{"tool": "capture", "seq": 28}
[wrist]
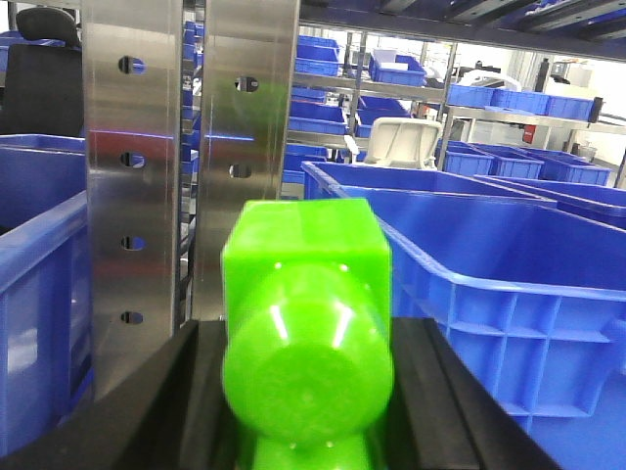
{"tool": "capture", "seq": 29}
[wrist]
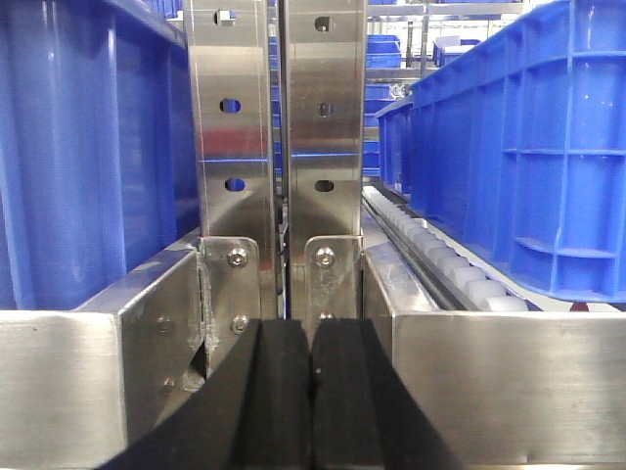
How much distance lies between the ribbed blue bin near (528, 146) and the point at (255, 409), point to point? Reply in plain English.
Approximately 24 centimeters.

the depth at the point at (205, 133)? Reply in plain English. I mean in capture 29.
Approximately 29 centimeters.

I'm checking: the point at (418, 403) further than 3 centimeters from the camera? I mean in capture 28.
Yes.

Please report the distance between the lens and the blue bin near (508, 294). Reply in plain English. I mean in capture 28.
27 centimeters from the camera.

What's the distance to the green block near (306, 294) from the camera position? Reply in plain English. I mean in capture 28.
It's about 9 centimeters away.

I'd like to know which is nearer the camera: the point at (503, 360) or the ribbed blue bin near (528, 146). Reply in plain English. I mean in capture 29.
Should be the point at (503, 360).

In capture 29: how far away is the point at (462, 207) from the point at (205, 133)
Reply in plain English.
About 21 centimeters.

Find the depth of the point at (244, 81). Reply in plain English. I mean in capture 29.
It's about 28 centimeters away.

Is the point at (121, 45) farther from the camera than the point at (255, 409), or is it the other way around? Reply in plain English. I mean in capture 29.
Probably the point at (121, 45).

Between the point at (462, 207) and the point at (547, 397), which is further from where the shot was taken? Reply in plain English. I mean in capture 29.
The point at (462, 207) is further.

